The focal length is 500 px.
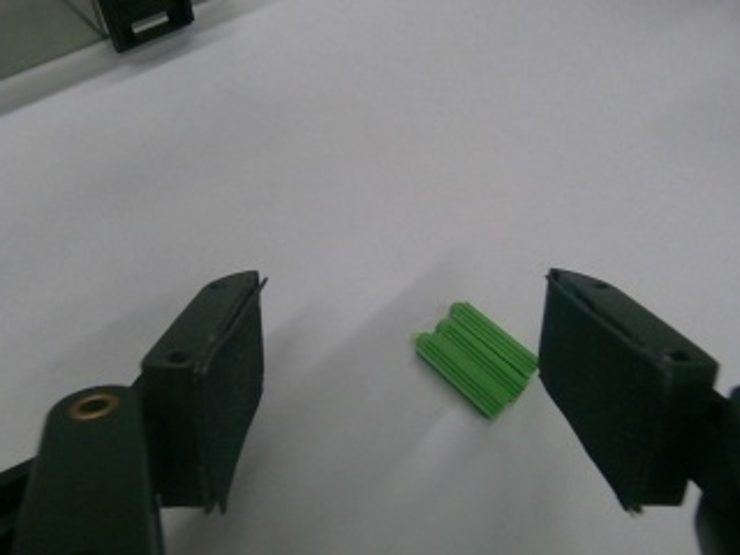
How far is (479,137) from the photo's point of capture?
6.59 inches

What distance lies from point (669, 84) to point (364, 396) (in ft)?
0.595

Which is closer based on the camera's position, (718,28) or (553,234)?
(553,234)

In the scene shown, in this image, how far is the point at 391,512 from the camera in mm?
107

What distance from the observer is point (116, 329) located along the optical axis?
4.46 inches

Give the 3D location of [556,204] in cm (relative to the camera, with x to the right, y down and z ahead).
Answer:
(5.8, -2.3, 16.0)

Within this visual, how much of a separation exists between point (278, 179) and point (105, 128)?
0.051m

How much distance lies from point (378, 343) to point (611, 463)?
0.200 feet

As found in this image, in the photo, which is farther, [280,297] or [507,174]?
[507,174]

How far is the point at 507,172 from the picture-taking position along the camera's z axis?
0.163m

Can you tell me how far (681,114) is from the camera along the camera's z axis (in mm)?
195

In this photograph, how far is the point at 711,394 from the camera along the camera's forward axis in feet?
0.213

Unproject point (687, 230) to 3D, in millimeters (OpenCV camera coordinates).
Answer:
(104, -16, 167)

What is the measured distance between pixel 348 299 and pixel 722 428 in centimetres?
8.4

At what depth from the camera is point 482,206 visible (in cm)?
15.3

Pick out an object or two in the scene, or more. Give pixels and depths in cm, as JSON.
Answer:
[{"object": "small ribbed green plastic block", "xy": [477, 357], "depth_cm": 12.6}]

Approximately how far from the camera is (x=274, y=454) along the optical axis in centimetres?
10.8

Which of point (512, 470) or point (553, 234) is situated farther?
point (553, 234)
